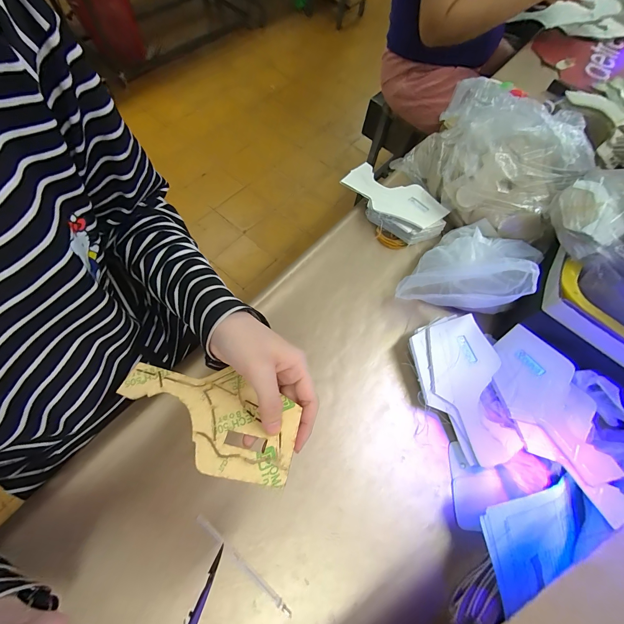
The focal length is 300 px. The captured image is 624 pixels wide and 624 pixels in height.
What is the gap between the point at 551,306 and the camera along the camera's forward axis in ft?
1.037

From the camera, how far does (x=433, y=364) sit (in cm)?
36.7

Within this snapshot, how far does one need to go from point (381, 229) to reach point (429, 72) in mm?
583

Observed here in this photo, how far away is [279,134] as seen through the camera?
154.6cm

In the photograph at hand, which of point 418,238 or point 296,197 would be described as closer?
point 418,238

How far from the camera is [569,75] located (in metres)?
0.636

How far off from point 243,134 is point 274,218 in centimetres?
61.1

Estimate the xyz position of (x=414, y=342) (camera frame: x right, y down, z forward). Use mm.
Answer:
(128, 39, 372)

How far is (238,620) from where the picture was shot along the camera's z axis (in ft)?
0.928

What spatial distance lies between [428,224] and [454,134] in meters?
0.159

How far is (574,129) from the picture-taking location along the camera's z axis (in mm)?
425

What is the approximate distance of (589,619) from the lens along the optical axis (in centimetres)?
21.8

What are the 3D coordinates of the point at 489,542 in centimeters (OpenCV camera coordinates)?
(16.7, 21.6, 27.8)

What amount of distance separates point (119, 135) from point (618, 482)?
56.8cm

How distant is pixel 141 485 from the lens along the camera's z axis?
0.320 meters

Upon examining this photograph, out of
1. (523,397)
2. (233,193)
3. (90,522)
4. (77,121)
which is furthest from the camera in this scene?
(233,193)

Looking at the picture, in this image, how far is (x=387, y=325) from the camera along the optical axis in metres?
0.412

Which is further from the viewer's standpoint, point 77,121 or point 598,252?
point 598,252

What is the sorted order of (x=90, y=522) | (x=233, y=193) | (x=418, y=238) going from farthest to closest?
(x=233, y=193) → (x=418, y=238) → (x=90, y=522)

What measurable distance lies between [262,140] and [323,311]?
1.476 meters

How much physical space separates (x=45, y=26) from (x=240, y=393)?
28.1 cm

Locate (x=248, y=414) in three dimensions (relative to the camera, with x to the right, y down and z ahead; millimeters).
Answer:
(-56, 90, 258)
